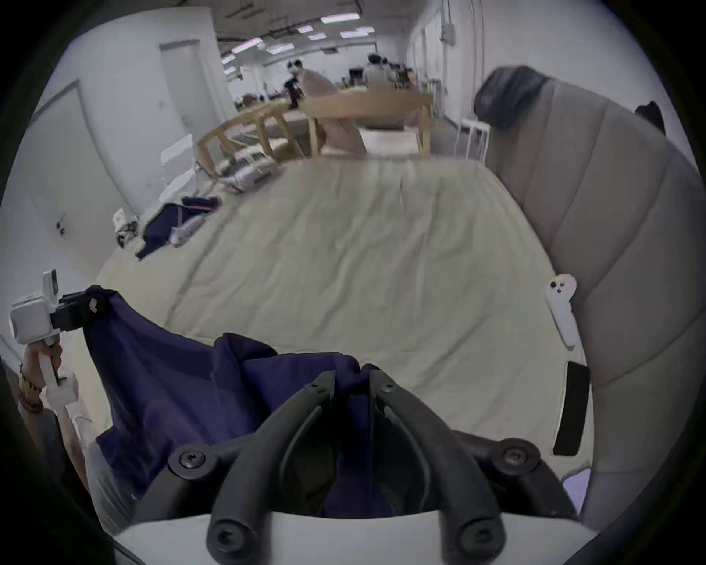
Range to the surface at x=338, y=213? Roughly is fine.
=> 47cm
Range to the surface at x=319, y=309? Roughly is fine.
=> 32cm
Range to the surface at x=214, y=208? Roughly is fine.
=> 59cm
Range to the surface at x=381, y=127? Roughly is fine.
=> 138cm
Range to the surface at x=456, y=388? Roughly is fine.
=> 23cm
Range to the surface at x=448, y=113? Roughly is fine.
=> 237cm
